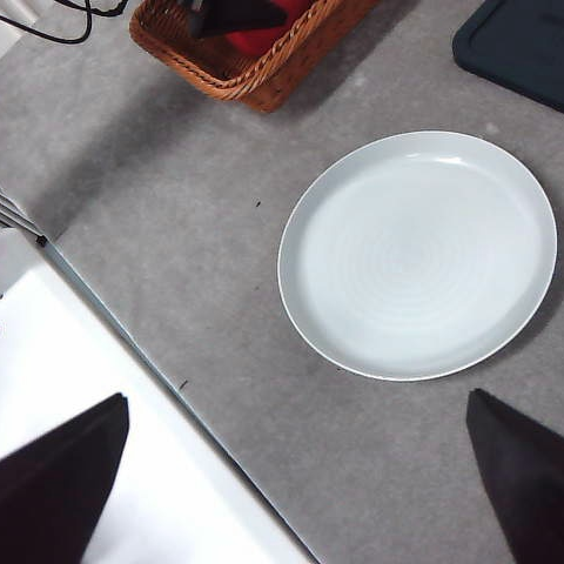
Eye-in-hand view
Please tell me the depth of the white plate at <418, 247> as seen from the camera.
14.6 inches
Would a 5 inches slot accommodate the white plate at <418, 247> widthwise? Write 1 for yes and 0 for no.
0
